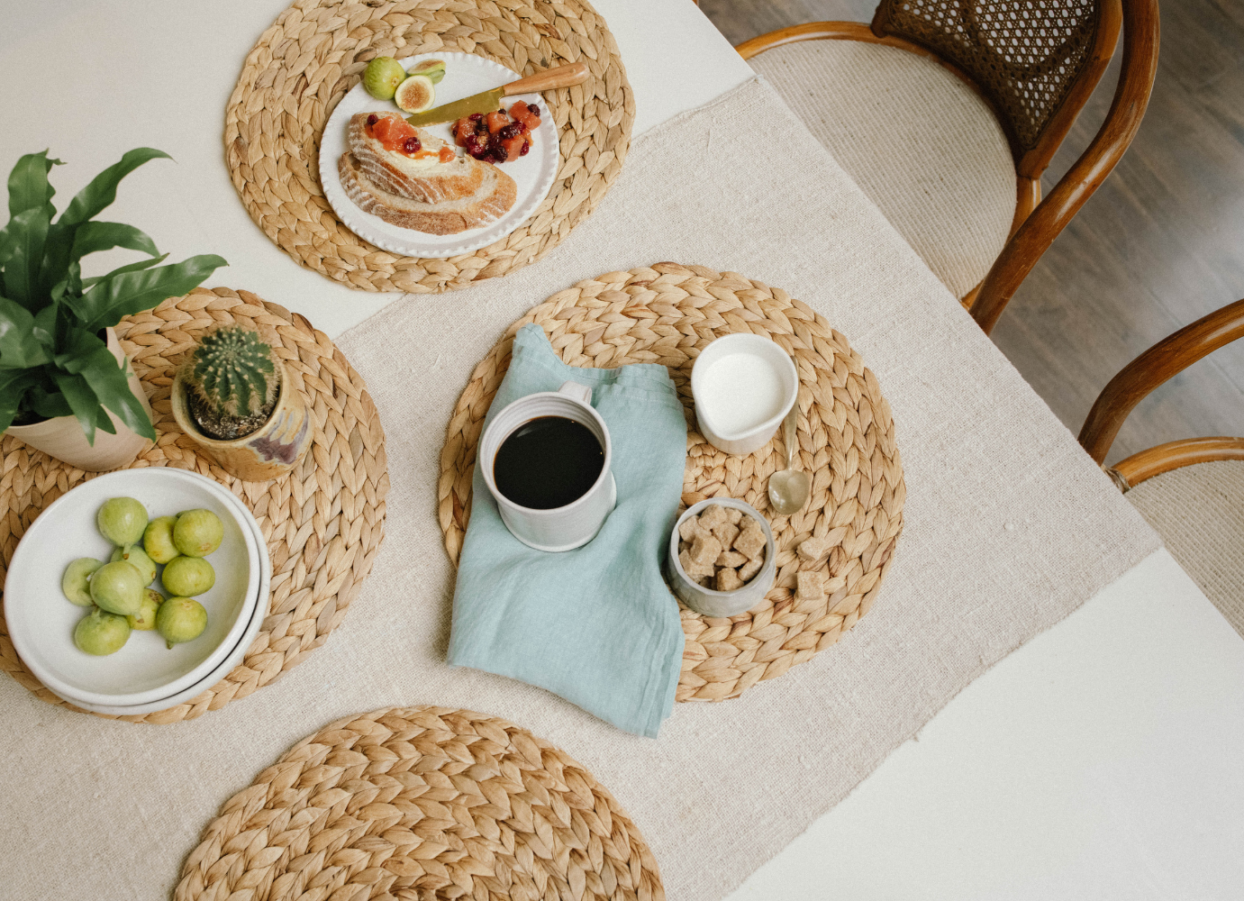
Pick the farther one: the stacked white bowl near [143, 651] or the butter knife. Reply in plain English.
The butter knife is farther.
Pick the farther one: the mint green linen napkin or the white scalloped plate. Reply in plain English.
The white scalloped plate is farther.
How long would a straight line from the butter knife near [503, 91] to the mint green linen napkin near [598, 581] be? Reply in plain English.
Around 46.2 centimetres, point to point.
